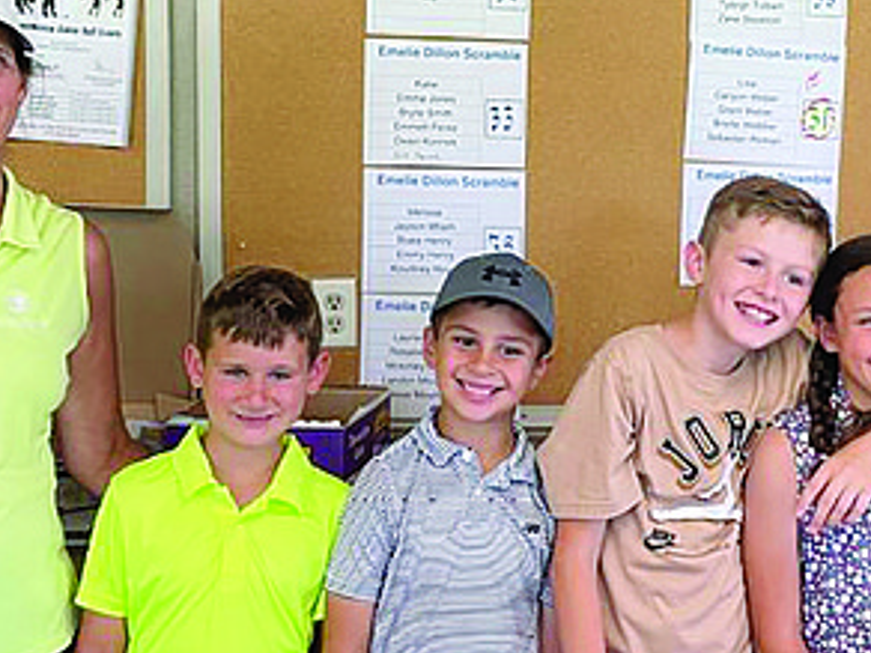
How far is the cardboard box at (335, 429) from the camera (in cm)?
218.9
